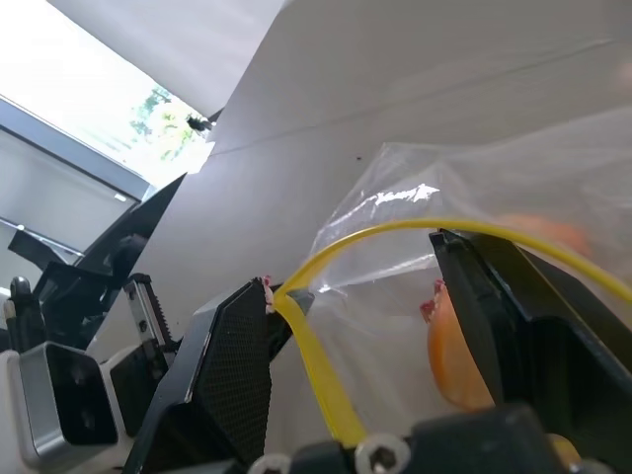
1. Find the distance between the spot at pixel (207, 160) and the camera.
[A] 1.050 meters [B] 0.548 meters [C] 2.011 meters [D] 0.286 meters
B
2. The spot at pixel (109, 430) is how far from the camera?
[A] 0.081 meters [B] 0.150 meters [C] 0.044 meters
B
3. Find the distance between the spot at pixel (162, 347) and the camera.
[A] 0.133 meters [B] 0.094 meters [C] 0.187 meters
C
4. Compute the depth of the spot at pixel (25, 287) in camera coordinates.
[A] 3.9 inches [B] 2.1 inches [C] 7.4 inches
C
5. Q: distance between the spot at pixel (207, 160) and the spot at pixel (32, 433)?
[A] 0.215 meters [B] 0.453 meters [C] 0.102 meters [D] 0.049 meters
B
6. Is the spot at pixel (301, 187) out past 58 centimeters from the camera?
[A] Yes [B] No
B
